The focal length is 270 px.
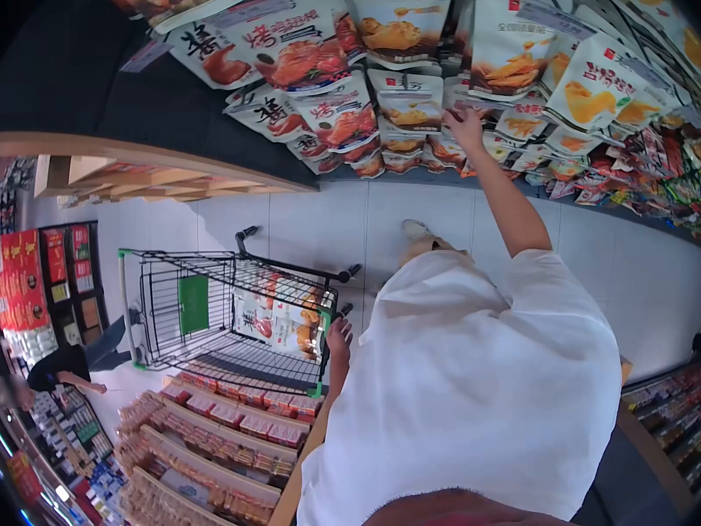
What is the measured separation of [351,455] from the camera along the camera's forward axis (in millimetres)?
220

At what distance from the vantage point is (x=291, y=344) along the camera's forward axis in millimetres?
1084

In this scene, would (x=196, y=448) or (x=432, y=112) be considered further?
(x=196, y=448)

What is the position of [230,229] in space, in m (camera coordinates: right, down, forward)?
(-0.769, -0.219, 1.611)

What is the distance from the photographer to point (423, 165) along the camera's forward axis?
1.23 meters

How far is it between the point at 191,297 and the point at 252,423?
2.598 ft

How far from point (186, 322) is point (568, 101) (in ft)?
4.59

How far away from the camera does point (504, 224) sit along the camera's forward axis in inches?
16.16

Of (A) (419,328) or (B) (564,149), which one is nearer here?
(A) (419,328)

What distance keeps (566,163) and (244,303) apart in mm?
1525

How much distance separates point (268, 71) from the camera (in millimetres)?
379

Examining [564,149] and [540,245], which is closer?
[540,245]

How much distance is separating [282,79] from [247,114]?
0.813ft

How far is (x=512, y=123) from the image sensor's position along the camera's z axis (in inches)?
22.29

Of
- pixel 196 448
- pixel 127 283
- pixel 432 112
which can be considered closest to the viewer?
pixel 432 112

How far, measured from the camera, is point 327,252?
5.023ft

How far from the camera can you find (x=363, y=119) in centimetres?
62.3

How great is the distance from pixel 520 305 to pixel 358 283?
4.265 feet

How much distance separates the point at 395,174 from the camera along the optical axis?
1299 millimetres

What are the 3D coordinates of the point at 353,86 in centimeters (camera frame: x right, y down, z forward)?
(0.4, -40.5, 52.6)

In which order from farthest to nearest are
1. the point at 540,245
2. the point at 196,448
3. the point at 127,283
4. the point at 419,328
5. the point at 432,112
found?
the point at 127,283 → the point at 196,448 → the point at 432,112 → the point at 540,245 → the point at 419,328

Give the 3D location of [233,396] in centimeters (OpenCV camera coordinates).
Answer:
(-76.9, 85.7, 148.2)

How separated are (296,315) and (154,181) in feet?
2.55
